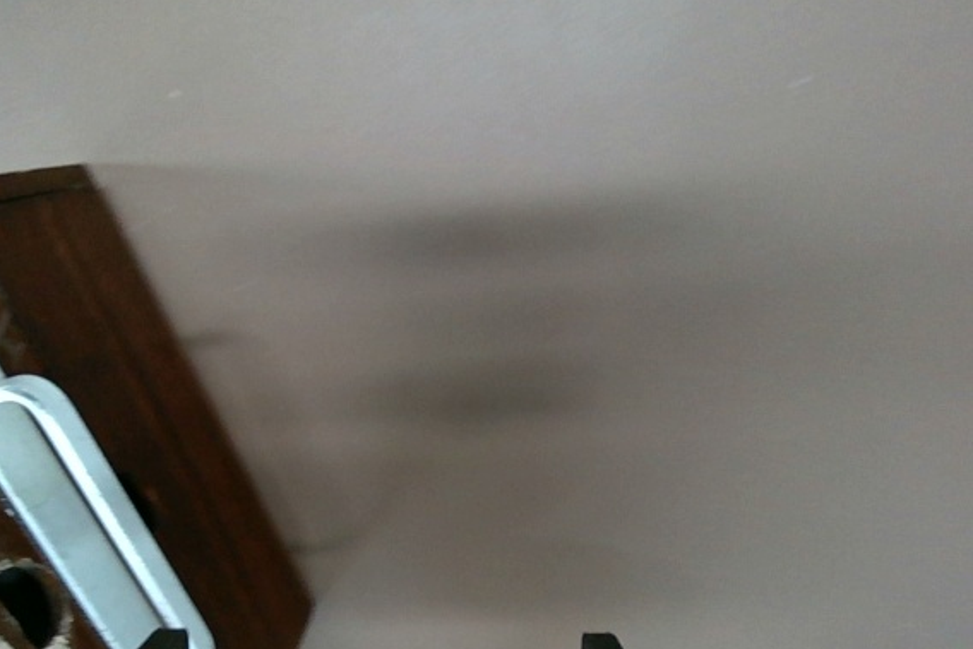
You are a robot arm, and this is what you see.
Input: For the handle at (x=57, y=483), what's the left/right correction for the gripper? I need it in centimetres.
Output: 16.4cm left
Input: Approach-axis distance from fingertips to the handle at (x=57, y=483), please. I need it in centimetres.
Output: 15.2cm
